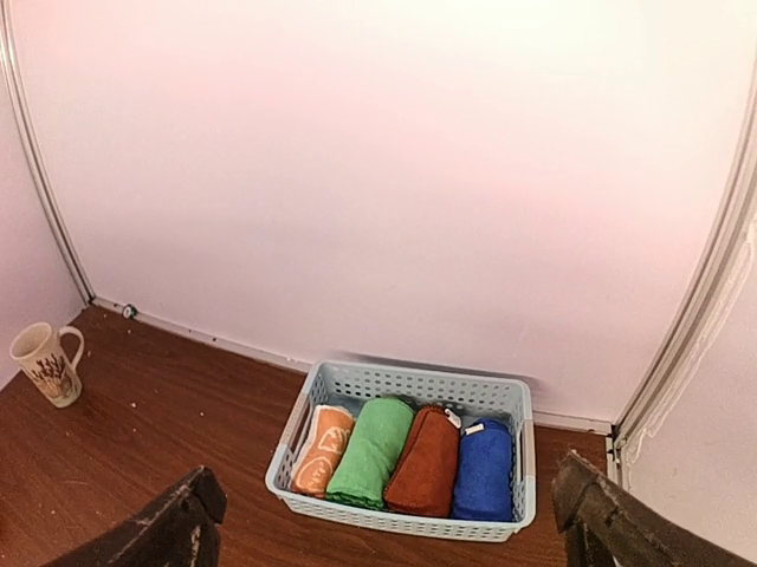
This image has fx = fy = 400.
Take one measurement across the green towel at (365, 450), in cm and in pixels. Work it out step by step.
True size ~ 6.2 cm
Endpoints: (347, 444), (397, 461)
Size in the image = sqrt((397 - 347)**2 + (461 - 444)**2) = 53 px
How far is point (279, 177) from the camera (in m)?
0.490
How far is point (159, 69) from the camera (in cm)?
45.1
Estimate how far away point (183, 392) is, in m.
0.595
